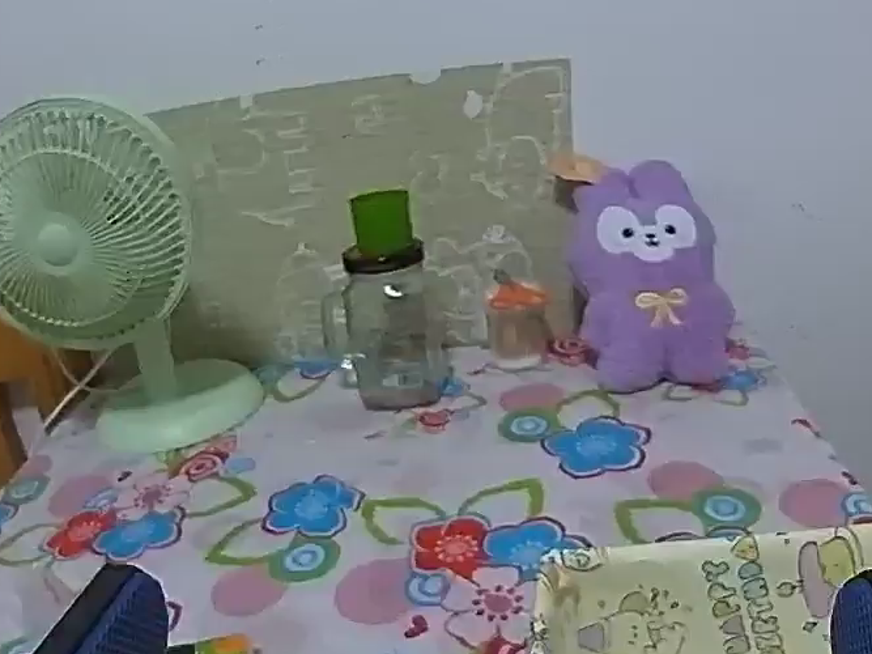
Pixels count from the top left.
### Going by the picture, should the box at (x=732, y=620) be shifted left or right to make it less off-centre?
left

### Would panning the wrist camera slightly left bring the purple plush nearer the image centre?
no

